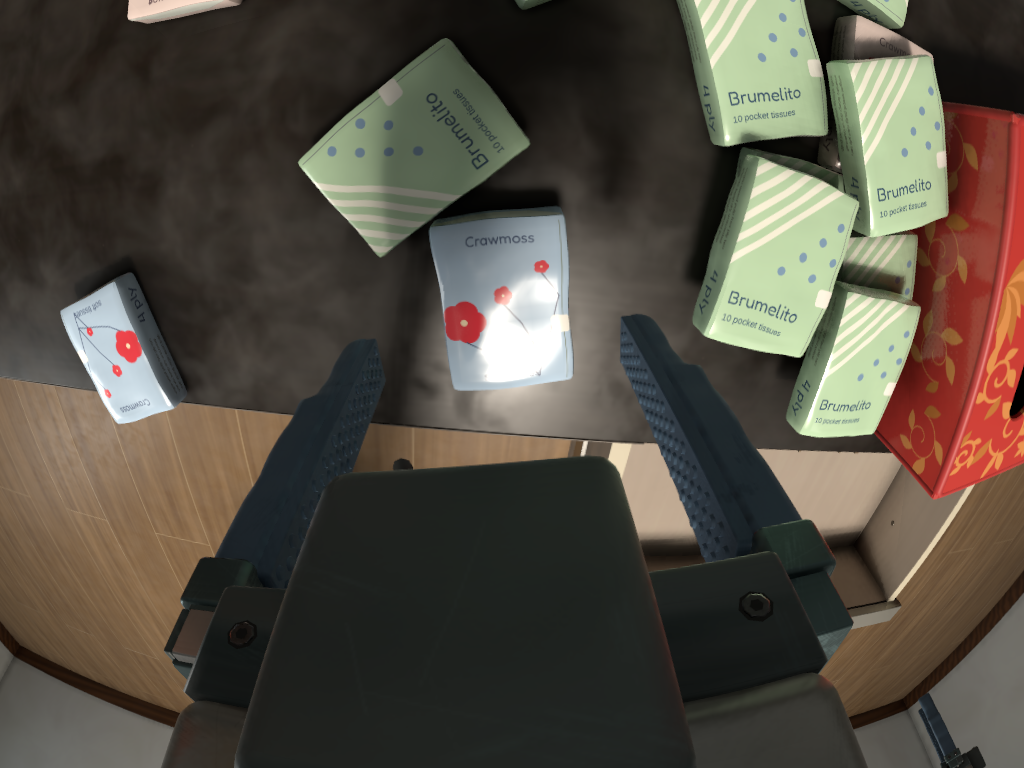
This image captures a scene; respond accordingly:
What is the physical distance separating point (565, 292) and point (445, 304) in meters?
0.052

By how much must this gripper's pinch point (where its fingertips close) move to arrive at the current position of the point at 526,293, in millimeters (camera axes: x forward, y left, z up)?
(46, -10, 27)

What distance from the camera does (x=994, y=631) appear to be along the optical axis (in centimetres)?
142.5

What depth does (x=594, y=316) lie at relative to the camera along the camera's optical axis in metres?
0.243

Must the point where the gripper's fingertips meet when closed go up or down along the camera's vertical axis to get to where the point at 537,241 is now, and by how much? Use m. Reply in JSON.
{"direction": "up", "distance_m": 0.047}

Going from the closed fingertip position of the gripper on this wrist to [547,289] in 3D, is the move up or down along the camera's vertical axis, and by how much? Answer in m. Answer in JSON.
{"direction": "up", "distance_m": 0.029}

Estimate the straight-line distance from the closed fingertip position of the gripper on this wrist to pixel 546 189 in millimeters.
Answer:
89

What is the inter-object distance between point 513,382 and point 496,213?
3.06 inches

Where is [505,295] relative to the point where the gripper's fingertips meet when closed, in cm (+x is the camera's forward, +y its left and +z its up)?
(4.6, -0.1, 2.6)

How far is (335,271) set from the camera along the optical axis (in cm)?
22.8

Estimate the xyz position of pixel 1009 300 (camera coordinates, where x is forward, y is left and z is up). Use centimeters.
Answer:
(15.9, -24.2, 4.1)

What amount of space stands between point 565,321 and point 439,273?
0.193ft

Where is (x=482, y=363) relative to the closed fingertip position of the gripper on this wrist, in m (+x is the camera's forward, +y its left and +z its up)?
(0.062, 0.009, -0.003)

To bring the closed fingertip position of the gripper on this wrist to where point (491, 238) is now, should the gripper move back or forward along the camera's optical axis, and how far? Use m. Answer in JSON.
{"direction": "forward", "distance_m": 0.034}

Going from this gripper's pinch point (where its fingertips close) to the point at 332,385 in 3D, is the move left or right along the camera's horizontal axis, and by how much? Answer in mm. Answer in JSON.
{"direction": "left", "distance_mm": 46}

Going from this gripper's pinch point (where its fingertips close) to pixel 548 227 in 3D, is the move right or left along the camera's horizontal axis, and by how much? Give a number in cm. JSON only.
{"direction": "right", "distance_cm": 1.9}

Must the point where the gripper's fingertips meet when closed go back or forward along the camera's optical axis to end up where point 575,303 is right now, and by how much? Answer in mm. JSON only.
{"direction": "forward", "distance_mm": 72}

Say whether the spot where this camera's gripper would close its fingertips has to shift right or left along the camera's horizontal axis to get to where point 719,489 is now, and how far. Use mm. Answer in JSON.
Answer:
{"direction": "right", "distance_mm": 43}

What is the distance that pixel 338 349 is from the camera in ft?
0.815

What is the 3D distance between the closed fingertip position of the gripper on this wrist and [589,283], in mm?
86
